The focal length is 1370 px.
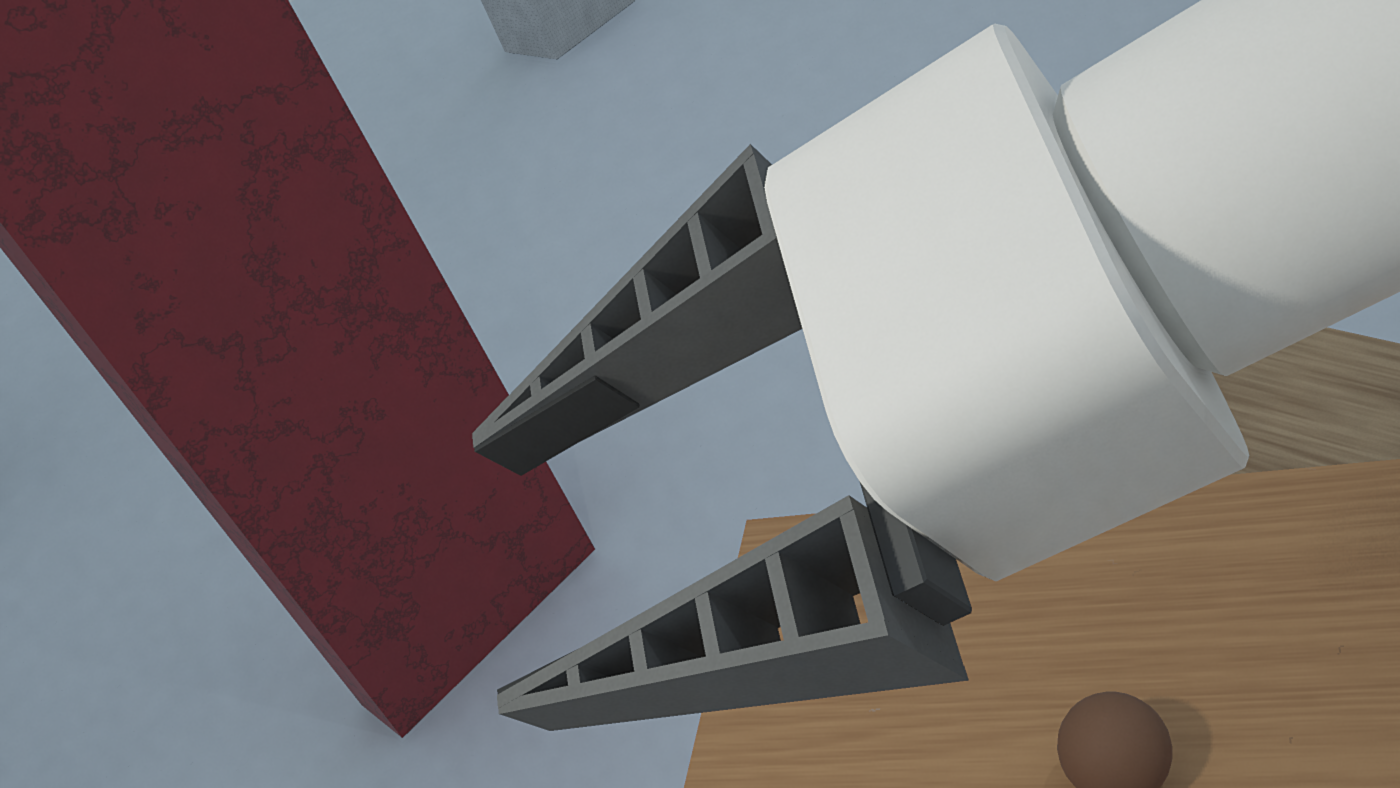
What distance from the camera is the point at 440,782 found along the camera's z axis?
1836mm

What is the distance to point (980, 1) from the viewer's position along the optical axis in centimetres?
302.4

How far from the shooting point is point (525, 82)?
11.630ft

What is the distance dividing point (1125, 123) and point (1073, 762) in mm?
346

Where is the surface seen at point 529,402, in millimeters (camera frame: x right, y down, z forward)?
(-33, 2, 268)

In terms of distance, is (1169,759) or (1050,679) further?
(1050,679)

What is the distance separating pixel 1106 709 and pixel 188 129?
129.5cm

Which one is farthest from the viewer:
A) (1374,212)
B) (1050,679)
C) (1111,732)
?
(1050,679)

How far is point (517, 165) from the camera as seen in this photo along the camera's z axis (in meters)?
3.189

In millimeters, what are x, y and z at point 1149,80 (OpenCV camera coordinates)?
(63, -44, 191)

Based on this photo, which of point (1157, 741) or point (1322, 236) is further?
point (1157, 741)

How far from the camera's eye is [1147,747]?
475mm

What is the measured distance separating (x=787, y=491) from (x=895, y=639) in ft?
6.063

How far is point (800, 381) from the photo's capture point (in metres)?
2.225

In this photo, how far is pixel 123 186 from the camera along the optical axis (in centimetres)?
146.3

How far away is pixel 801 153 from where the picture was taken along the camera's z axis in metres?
0.223

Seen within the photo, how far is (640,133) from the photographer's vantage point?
3.099 meters

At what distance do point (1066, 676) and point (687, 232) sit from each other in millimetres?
355

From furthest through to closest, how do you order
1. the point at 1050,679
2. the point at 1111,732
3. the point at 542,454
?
the point at 1050,679
the point at 1111,732
the point at 542,454

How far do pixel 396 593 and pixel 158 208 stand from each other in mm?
615

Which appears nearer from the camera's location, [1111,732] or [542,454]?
[542,454]

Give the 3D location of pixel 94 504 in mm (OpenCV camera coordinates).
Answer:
(-1185, 216, 2681)

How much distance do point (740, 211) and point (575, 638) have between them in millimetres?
1748
